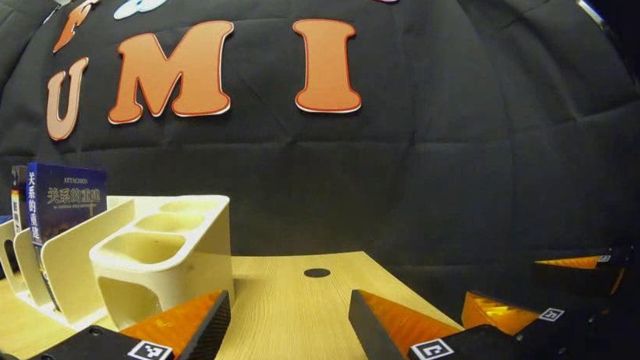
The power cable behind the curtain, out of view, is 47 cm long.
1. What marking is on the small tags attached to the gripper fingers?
They have black-and-white square fiducial-style patterns.
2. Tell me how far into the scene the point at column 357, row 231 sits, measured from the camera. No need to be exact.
64 cm
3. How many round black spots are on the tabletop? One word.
One
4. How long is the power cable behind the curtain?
47 cm
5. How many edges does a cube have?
12 edges
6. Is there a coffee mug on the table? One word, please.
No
